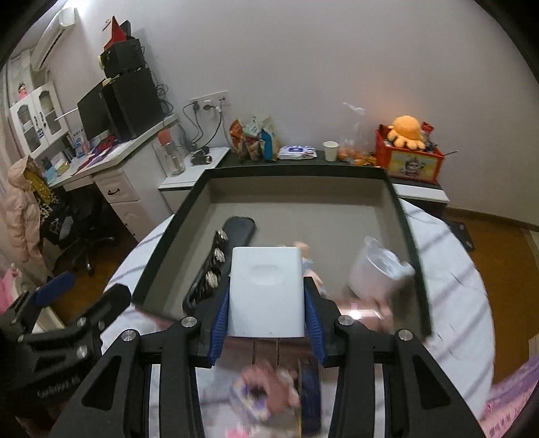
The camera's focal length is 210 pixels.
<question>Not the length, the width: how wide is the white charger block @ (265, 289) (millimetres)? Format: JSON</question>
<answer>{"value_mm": 38}</answer>
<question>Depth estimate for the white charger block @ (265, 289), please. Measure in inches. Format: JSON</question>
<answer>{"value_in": 4.0}</answer>
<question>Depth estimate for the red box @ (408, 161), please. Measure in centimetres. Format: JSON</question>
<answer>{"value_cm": 73.9}</answer>
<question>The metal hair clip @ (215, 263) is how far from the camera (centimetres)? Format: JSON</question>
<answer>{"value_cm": 22.5}</answer>
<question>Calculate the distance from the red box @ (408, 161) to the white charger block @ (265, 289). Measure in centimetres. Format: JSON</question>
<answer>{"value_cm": 96.8}</answer>
